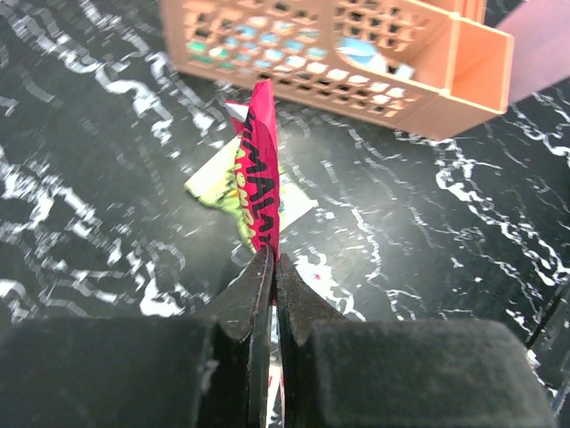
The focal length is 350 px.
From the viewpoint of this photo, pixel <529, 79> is 368 mm away.
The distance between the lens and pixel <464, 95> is 388 mm.
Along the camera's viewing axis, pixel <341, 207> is 381 mm out.
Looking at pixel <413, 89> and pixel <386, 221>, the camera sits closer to pixel <413, 89>.
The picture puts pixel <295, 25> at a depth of 264 mm.
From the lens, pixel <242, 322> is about 76 mm away.
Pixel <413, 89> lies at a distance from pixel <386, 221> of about 141 mm.
